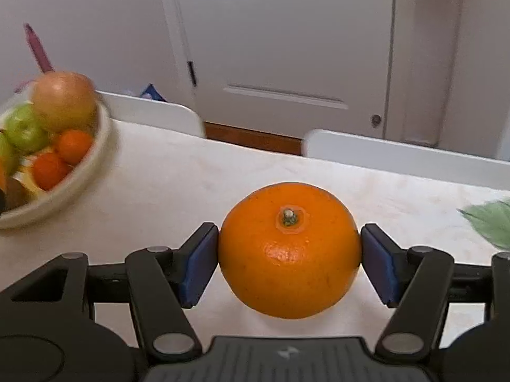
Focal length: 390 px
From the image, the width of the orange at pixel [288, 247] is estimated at 4.9 cm.
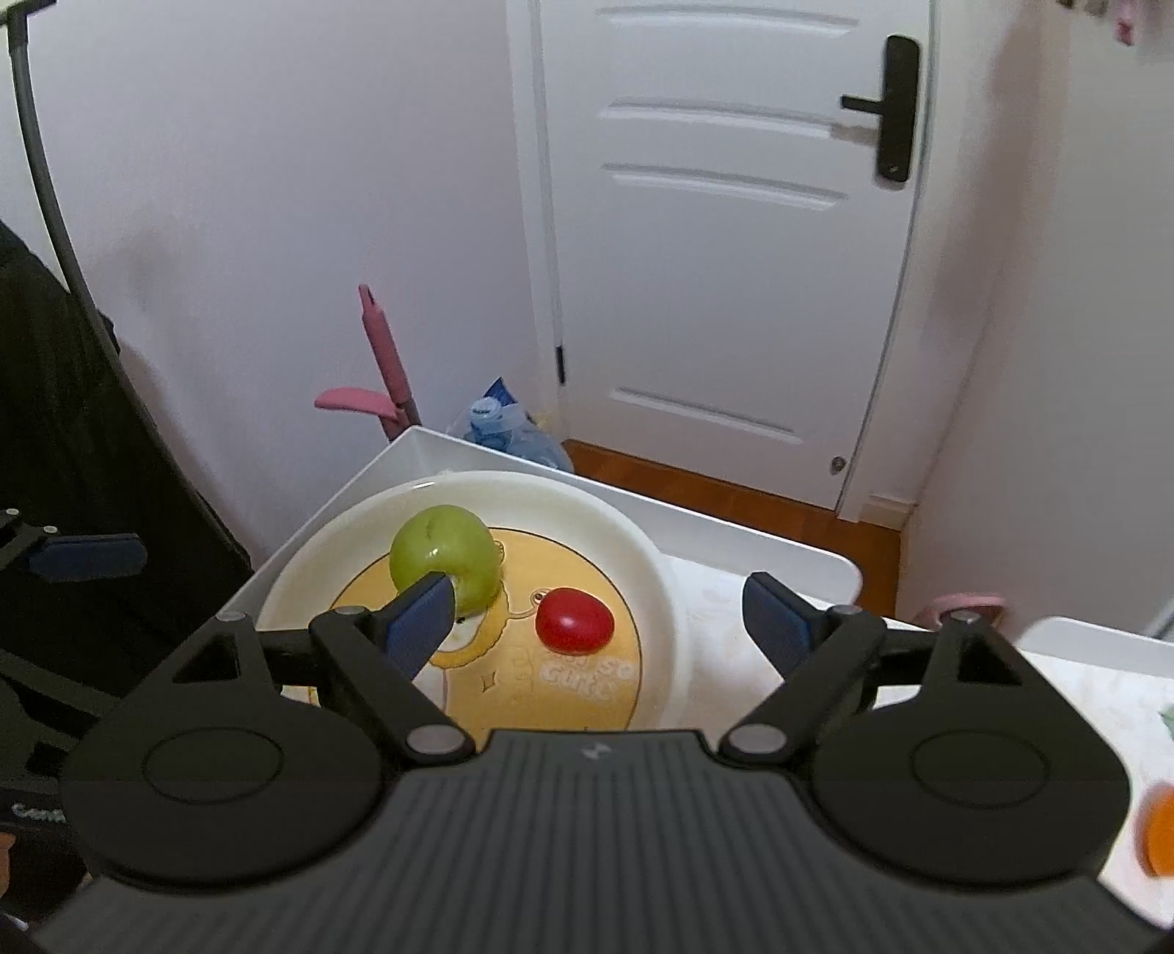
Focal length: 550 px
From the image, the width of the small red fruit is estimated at 3.5 cm.
